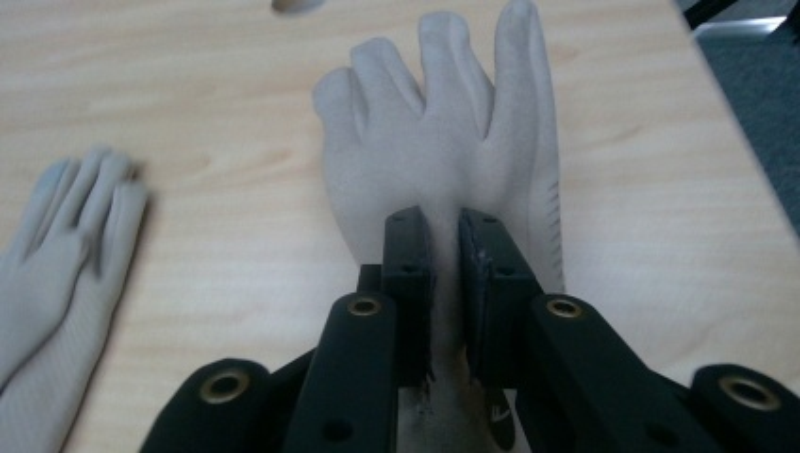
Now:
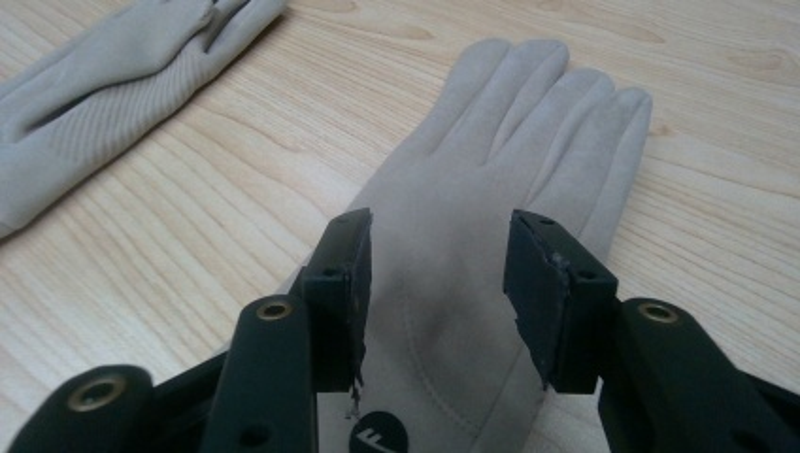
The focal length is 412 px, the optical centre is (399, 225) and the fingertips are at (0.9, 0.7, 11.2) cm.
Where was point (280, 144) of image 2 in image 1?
[223, 318]
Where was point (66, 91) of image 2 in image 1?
out of view
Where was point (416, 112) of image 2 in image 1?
[320, 225]
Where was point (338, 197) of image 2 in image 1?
[304, 333]
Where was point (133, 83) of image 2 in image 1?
[45, 347]
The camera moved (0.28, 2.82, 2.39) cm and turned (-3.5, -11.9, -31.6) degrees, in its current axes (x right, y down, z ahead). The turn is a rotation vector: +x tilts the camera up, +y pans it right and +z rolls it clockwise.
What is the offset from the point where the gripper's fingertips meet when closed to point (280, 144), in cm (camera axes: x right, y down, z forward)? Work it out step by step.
Match in image 1: (223, 318)
Lens distortion: small
Corrected for the turn = (223, 318) rotated by (3.5, 11.9, 31.6) degrees = (300, 212)
Disparity in y = 212 − 144 = 68 px
Pixels from centre = 212 − 225 = -13 px
Depth = (focal length × move down − pixels from centre × move ahead) ÷ disparity = (412 × 2.82 − (-13) × 2.39) ÷ 68 = (1161.84 − (-31.07)) ÷ 68 = 1192.91 ÷ 68 = 17.5 cm
Right of the camera = (x − centre x) × depth ÷ focal length = (280 − 399) × 17.5 ÷ 412 = -5.1 cm
Down from the camera = (y − centre y) × depth ÷ focal length = (144 − 225) × 17.5 ÷ 412 = -3.4 cm
From the fingertips = (right, down, depth) − fingertips = (-5.1, -3.4, 17.5) − (0.9, 0.7, 11.2) = (-6.0, -4.1, 6.3) cm
Between the fingers? no
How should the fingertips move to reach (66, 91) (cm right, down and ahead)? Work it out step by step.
Match in image 1: out of view, so can't triangulate
Estimated depth ≈ 19.0 cm
Right of the camera ≈ -15.5 cm
Down from the camera ≈ -6.3 cm
From the fingertips = (right, down, depth) − fingertips = (-15.5, -6.3, 19.0) − (0.9, 0.7, 11.2) = (-16.4, -7.0, 7.8) cm
Between the fingers? no
